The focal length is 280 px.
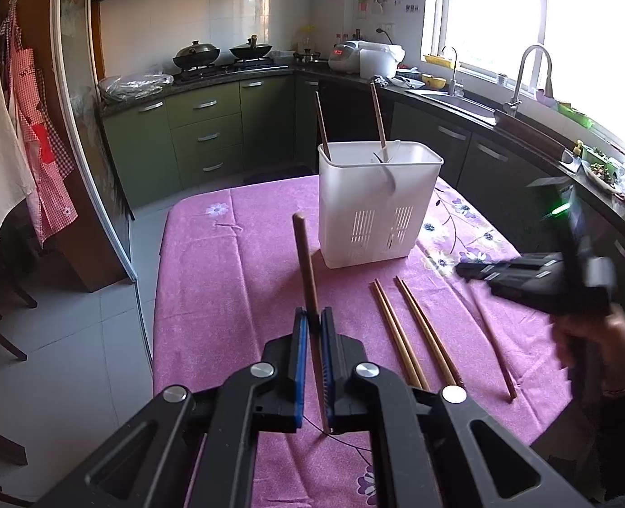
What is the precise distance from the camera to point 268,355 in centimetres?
9.4

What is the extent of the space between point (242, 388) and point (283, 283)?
29.1 centimetres

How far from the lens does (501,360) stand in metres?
0.272

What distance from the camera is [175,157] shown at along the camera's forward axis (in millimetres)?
1550

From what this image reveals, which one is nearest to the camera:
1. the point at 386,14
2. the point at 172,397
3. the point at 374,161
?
the point at 172,397

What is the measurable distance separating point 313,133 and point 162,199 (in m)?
1.118

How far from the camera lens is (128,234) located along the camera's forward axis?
4.681 feet

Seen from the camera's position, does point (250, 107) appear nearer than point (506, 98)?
No

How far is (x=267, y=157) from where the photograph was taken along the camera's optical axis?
76.27 inches

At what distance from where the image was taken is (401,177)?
0.963 ft

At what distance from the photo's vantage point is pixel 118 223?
1.257m

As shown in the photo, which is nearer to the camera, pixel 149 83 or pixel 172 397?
pixel 172 397

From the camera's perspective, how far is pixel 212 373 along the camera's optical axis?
10.53 inches

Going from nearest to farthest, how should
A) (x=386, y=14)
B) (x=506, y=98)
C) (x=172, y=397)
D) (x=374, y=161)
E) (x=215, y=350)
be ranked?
(x=172, y=397) < (x=215, y=350) < (x=374, y=161) < (x=506, y=98) < (x=386, y=14)

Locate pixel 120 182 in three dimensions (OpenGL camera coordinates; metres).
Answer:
(-1.221, 0.449, -1.420)

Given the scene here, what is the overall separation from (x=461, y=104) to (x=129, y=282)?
1.973m

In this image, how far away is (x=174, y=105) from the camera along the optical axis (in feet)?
4.361

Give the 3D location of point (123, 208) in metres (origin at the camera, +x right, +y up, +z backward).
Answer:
(-1.223, 0.287, -1.480)

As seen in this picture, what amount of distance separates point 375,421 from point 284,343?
0.046 meters

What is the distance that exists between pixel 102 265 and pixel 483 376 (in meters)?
1.526

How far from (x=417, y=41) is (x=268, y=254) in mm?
1752

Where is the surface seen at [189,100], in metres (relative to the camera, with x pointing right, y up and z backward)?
(-0.736, 0.918, -1.363)

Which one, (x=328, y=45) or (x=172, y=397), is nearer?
(x=172, y=397)
